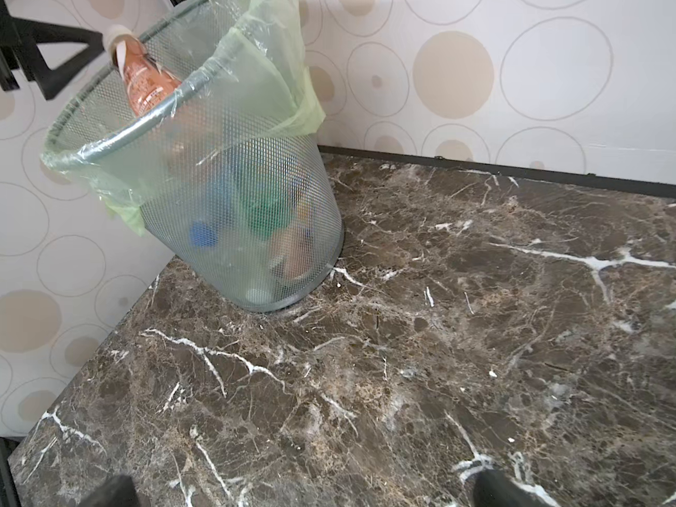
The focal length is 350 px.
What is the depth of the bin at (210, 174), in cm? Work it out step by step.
Actual size: about 22.5 cm
Opposite edges: (160, 239), (303, 45)
Size in pixels = sqrt((303 - 160)^2 + (239 - 45)^2) = 241 px
Depth = focal length * actual size / size in pixels = 350 * 22.5 / 241 = 32.7 cm
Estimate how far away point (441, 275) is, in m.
0.413
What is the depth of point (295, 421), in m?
0.393
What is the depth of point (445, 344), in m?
0.369
